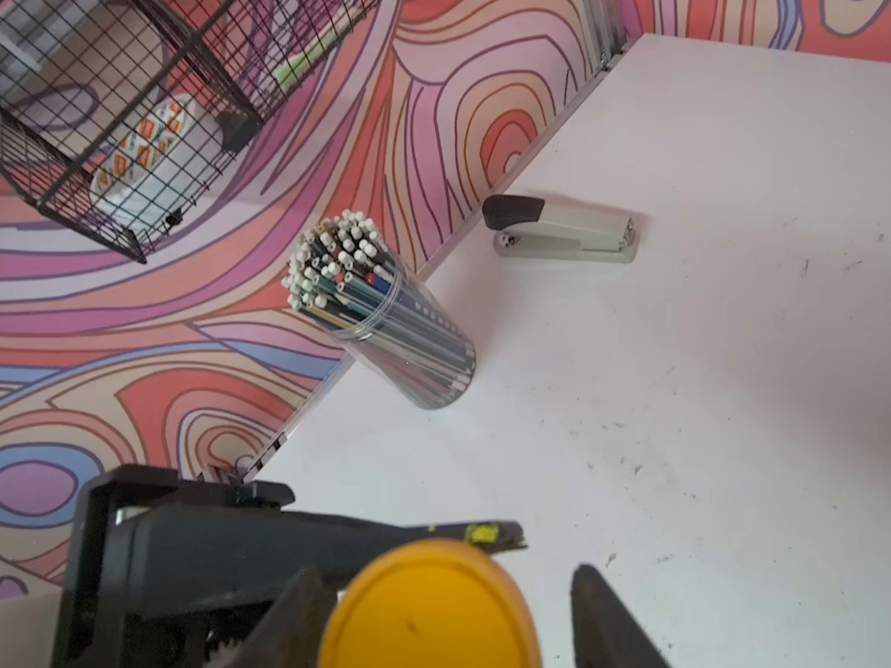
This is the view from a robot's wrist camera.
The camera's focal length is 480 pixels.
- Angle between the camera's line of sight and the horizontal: 48 deg
